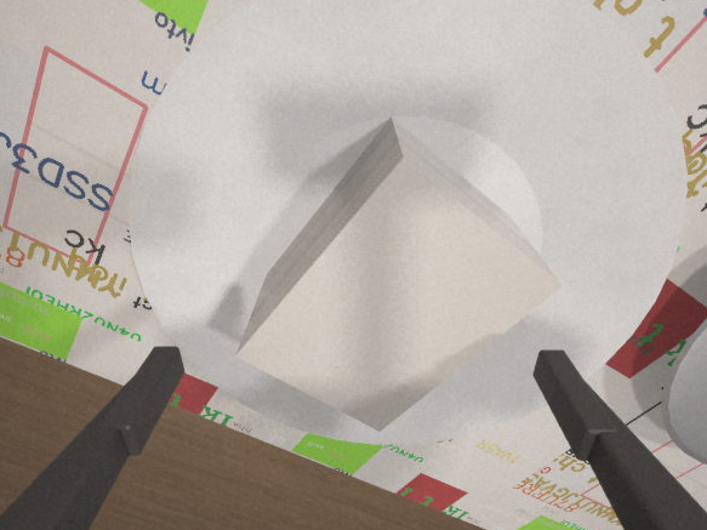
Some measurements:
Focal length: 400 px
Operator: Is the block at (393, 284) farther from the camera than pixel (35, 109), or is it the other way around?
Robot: Pixel (35, 109) lies farther out.
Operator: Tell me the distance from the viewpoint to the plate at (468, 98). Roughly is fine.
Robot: About 5 in from the camera.
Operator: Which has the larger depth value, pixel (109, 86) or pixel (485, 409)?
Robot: I'd go with pixel (485, 409).
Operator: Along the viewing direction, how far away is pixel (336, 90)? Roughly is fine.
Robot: It's roughly 5 in from the lens.
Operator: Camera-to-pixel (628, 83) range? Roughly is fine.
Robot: It's 5 in away.
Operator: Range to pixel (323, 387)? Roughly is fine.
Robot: Pixel (323, 387) sits about 5 in away.
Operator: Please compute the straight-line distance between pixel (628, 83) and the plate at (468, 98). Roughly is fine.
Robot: Close to 2 in.
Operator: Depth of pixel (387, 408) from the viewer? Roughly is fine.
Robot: It's roughly 5 in from the lens.
